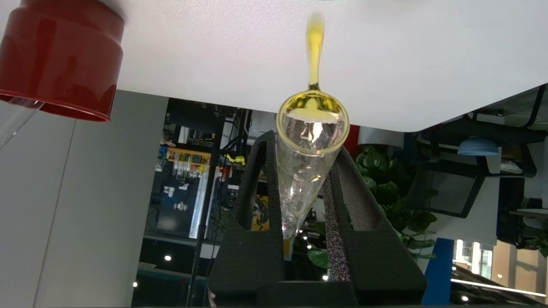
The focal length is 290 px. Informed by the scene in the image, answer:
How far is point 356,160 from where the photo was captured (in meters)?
2.435

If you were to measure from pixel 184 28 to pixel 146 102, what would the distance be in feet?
2.057

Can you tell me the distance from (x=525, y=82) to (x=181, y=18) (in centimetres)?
30.0

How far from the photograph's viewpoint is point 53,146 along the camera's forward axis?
48.9 centimetres

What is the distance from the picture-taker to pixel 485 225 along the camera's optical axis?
253.2 cm

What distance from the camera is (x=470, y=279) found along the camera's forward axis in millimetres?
4003

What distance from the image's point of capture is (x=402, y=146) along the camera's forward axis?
2258mm

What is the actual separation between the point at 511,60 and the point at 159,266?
15.971 feet

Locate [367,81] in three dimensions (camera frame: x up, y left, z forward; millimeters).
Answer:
(77, -98, 304)

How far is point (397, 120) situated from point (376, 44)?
0.763 ft

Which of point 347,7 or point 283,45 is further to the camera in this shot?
point 283,45

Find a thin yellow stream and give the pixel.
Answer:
(315, 52)

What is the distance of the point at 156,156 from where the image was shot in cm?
91.9

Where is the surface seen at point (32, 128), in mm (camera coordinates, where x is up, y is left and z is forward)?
(40, 374, 442)

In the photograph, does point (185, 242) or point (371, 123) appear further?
point (185, 242)

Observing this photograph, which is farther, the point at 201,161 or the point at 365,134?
the point at 365,134

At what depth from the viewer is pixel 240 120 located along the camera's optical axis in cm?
259.7

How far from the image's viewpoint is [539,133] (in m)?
1.706
